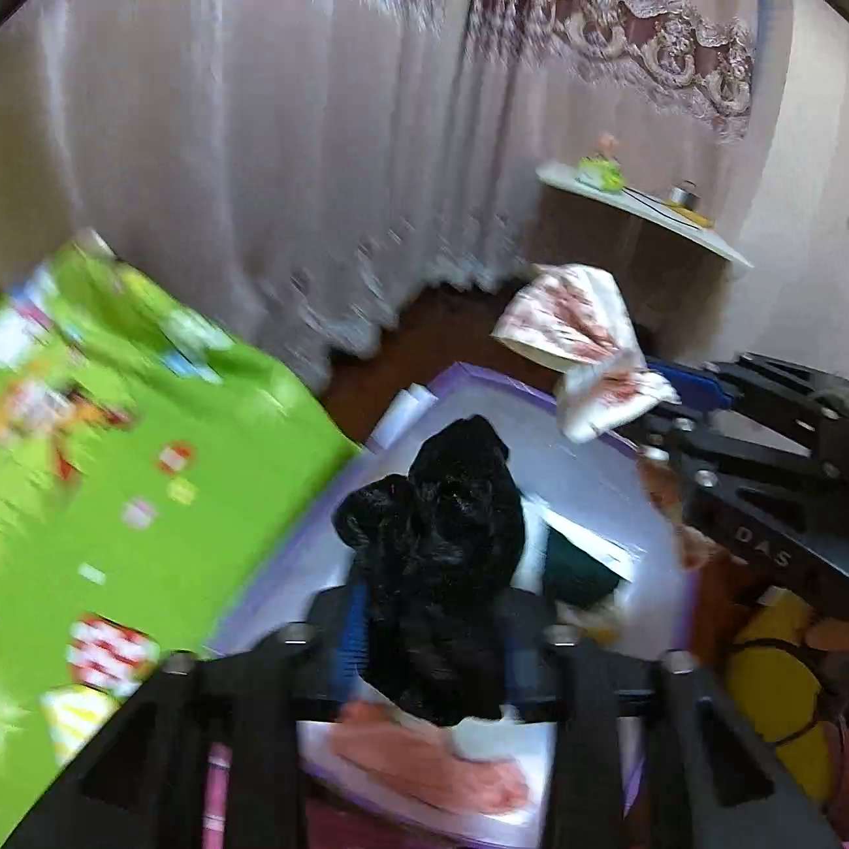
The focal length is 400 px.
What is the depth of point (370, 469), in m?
0.281
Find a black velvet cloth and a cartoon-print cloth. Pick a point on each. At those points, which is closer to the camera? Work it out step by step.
Black velvet cloth: at (436, 537), depth ≈ 10.8 cm
Cartoon-print cloth: at (567, 322), depth ≈ 15.7 cm
Compare the depths: 10.8 < 15.7
Closer to the camera: black velvet cloth
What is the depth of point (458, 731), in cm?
22.1
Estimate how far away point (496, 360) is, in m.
1.428
